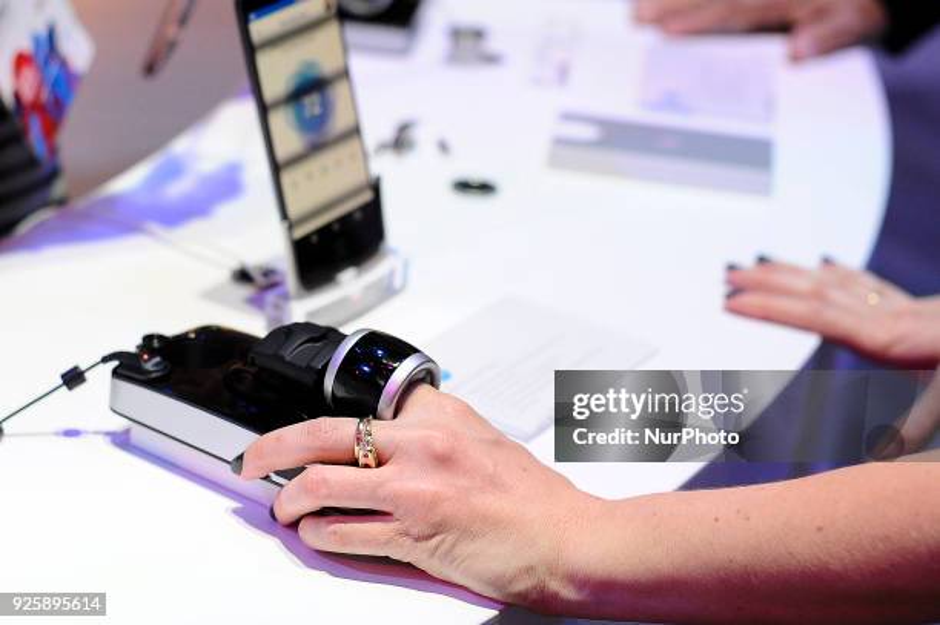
I'd like the distance from the camera to the small white card seen at (524,361).
Options: 91.8 cm | 55.4 cm | 152.1 cm
=> 91.8 cm
I'd like the distance from the camera to the spot at (713,243).
Options: 174.0 cm | 284.3 cm | 65.2 cm | 106.5 cm
=> 106.5 cm
I'd like the distance from the camera to the spot at (34,389).
Options: 87.4 cm | 44.8 cm
=> 87.4 cm
I'd like the distance from the camera to the spot at (108,103).
Options: 59.0 cm | 104.2 cm
=> 104.2 cm
I'd like the distance from the camera to the spot at (166,80).
Options: 34.2 cm | 50.0 cm | 73.0 cm | 106.7 cm
=> 106.7 cm
Measure the small white card seen at (524,361) to the spot at (34,389), straight line.
Options: 49.2 cm | 24.0 cm | 11.7 cm | 5.7 cm
=> 24.0 cm
